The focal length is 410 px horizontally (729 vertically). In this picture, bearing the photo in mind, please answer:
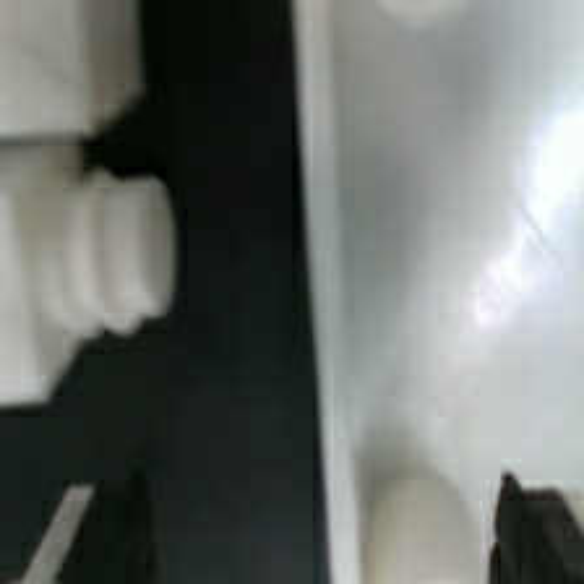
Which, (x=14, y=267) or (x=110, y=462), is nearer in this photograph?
(x=14, y=267)

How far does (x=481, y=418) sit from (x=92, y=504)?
0.110m

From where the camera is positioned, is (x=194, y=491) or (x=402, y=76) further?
(x=194, y=491)

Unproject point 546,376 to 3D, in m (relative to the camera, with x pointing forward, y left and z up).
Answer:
(0.127, -0.077, -0.015)

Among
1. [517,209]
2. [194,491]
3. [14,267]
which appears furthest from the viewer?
[194,491]

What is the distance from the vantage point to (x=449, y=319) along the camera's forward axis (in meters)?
0.124

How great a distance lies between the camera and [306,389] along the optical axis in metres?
0.131

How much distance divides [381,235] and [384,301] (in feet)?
0.038

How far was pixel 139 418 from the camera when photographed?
0.135 meters

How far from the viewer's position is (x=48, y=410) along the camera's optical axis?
0.136 m

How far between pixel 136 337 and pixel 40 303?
0.115ft

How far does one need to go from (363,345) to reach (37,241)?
88 mm

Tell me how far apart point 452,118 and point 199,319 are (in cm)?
8.0

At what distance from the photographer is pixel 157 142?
11.5 centimetres

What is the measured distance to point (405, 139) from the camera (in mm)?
112

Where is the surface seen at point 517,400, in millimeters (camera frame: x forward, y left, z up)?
(129, -69, -20)

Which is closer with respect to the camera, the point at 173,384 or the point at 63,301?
the point at 63,301

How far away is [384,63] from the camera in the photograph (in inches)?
4.25

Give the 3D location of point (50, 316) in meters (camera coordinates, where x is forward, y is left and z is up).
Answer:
(0.098, 0.058, -0.004)

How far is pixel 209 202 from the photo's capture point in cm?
11.8

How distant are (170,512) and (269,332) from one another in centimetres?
5.3

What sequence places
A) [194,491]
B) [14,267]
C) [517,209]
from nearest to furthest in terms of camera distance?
[14,267] → [517,209] → [194,491]

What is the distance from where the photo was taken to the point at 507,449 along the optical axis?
0.133 meters
